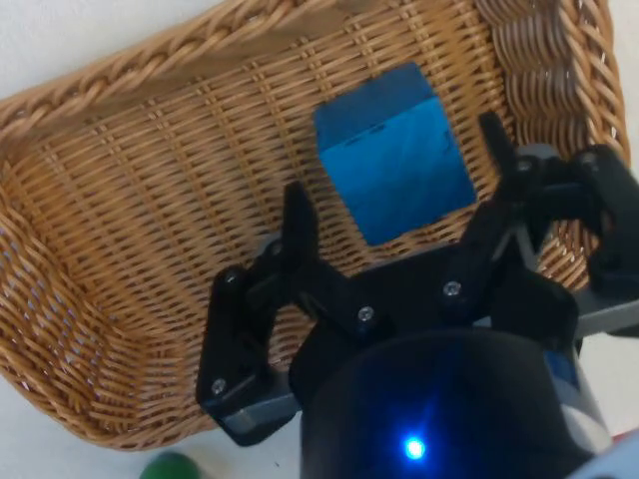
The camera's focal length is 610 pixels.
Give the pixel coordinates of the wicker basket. [141, 211]
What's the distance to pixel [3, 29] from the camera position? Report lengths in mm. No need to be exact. 264 mm.
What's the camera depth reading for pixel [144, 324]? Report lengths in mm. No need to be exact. 346 mm.
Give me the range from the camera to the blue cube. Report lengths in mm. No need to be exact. 238 mm.
